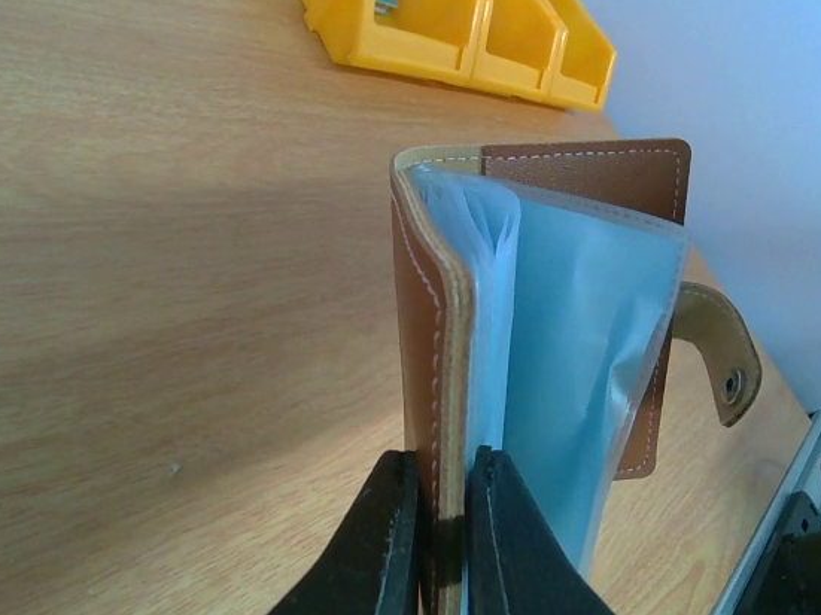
Query: left/right distance from the fingertips to the card holder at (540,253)
Roughly is fine. Tell me briefly.
Result: Just about 20 mm to the right.
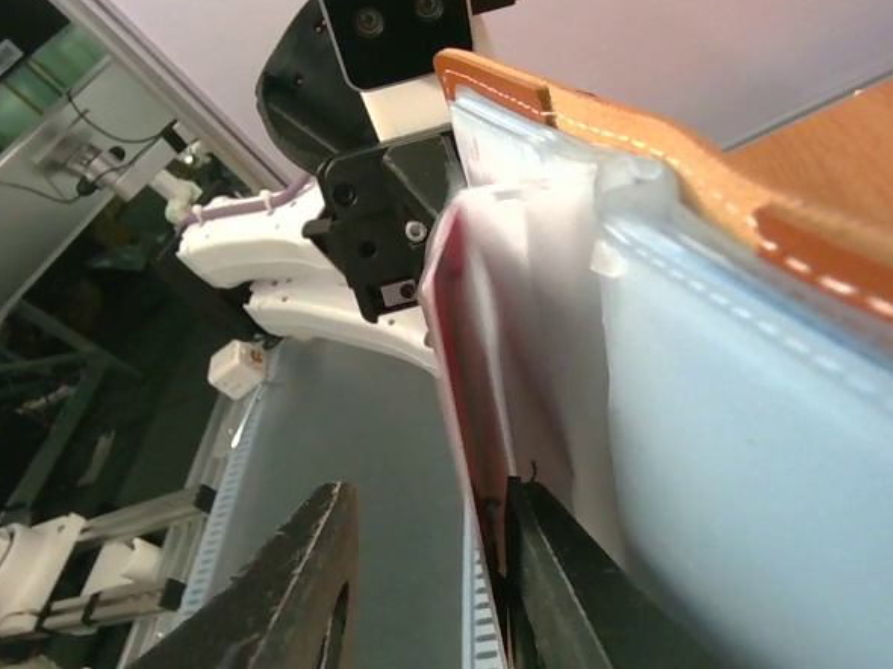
Query: left/right distance from the fingertips to the card holder at (715,412)
Roughly is fine. Tell me briefly.
Result: Just about 26 mm to the right.
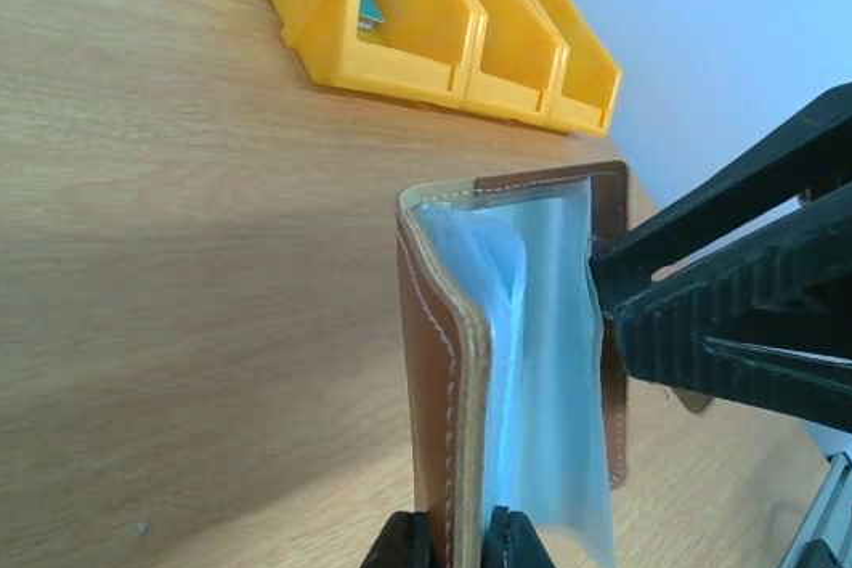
Query: left/right distance from the fingertips to the card holder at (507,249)
Roughly is fine. Tell me briefly.
Result: Just about 9 mm to the right.
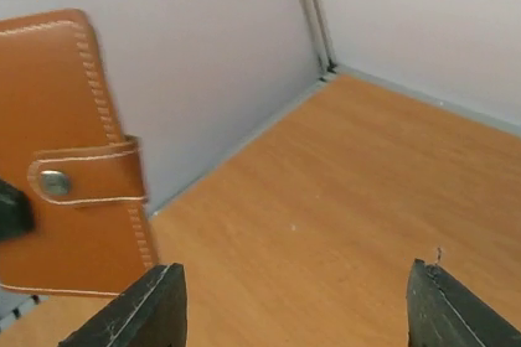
Query: left/right distance from the fingertips to the card holder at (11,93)
Roughly is fine. Tell me briefly.
Result: Just about 92 mm to the left.
